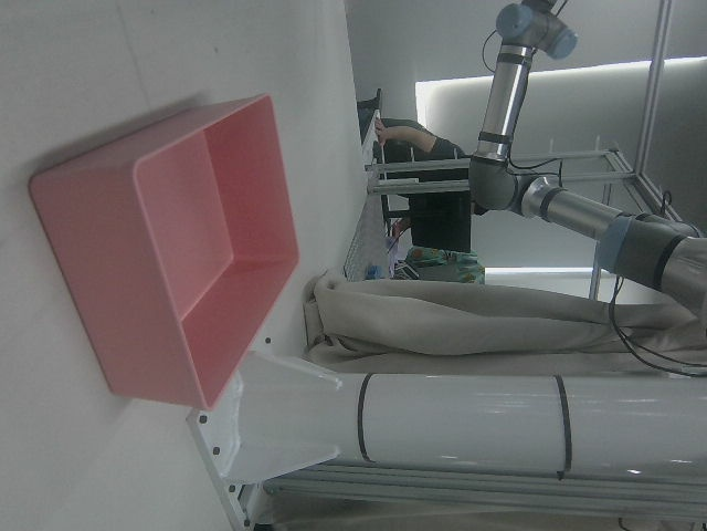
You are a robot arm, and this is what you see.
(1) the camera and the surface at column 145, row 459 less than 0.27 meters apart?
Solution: No.
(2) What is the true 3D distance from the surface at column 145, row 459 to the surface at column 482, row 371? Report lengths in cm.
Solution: 69.7 centimeters.
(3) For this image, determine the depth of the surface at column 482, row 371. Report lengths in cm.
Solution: 104.3 centimeters.
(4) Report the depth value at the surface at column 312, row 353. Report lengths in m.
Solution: 1.083 meters.
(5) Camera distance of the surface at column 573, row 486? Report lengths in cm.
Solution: 77.3 centimeters.
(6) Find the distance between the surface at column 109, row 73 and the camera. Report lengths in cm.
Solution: 49.6 centimeters.
